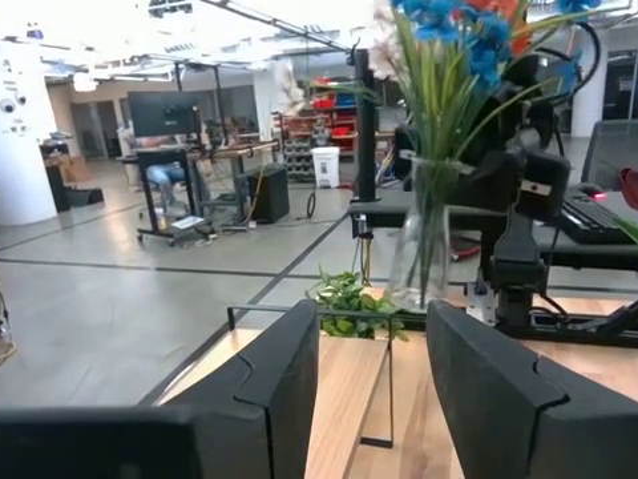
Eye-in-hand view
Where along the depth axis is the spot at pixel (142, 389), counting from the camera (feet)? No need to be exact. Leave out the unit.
7
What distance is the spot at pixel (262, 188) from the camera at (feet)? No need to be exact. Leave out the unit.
15
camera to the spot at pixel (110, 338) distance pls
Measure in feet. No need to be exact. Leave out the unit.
8
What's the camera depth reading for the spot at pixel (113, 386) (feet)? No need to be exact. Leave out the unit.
7
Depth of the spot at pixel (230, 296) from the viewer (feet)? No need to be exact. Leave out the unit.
10
